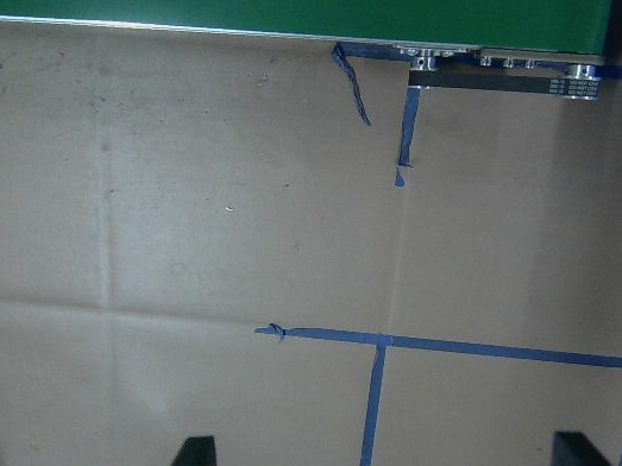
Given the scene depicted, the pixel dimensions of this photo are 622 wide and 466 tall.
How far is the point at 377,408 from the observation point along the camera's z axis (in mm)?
506

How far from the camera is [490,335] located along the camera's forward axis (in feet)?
1.56

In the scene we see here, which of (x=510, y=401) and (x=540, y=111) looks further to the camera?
(x=510, y=401)

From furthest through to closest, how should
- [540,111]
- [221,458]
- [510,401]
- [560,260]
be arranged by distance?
[221,458]
[510,401]
[560,260]
[540,111]

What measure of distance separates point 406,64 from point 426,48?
0.07 meters

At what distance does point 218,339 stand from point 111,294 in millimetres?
103

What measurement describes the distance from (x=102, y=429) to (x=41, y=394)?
0.07 metres

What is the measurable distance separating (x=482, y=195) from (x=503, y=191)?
1.7 centimetres

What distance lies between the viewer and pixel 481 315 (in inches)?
18.63

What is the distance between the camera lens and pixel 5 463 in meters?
0.56

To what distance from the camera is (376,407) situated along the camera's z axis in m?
0.51

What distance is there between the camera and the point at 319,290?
0.48 metres

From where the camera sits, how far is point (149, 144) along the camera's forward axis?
1.518 ft

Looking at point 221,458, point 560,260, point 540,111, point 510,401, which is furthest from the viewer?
point 221,458

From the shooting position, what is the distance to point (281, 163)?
45.6 cm

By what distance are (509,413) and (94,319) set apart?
38.7 centimetres

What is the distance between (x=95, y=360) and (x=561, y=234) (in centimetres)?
42.9

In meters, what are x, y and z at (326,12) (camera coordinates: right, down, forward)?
(0.010, -0.140, 0.356)

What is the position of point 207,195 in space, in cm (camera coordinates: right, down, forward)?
(-8.6, -3.1, 46.9)

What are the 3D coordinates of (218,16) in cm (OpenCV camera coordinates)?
(-5.9, -13.9, 36.2)

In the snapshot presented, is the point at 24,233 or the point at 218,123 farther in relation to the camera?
the point at 24,233

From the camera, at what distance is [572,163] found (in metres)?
0.43

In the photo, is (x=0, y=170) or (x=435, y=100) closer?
(x=435, y=100)
